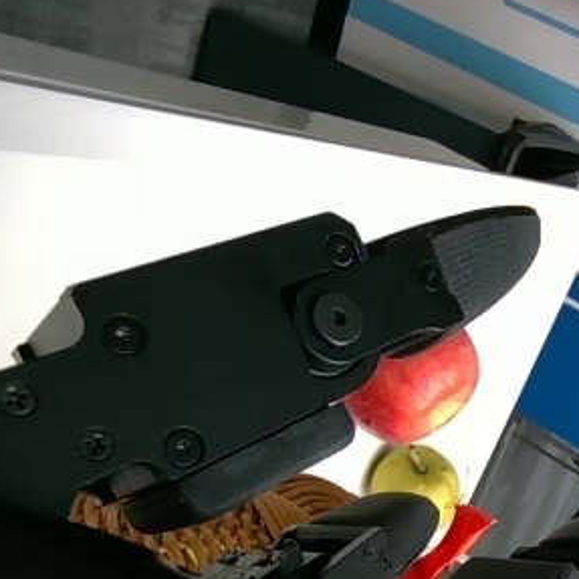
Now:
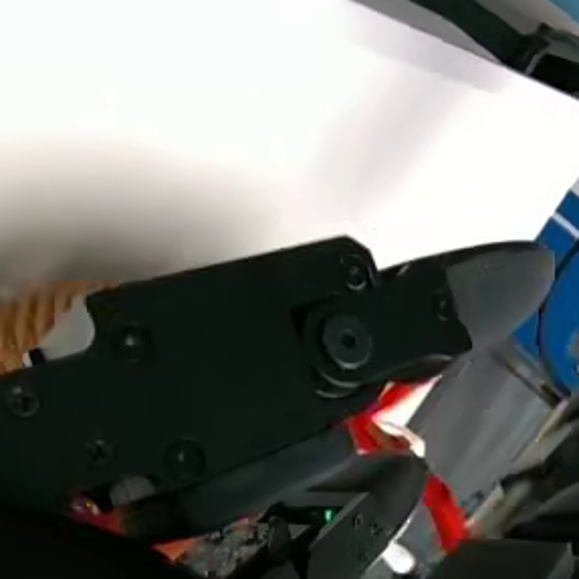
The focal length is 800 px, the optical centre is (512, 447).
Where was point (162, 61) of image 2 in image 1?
[164, 241]
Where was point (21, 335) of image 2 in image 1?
hidden
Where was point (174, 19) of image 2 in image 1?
[171, 199]
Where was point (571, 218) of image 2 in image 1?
out of view
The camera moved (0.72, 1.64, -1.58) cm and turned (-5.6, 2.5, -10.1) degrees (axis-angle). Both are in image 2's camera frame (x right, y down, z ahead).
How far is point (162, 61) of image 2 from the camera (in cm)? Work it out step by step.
Same point in image 1: (164, 241)
Lens distortion: too large to triangulate
Depth ~ 27.3 cm
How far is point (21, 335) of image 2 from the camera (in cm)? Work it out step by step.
Same point in image 1: hidden, so can't triangulate
Depth ~ 29.4 cm
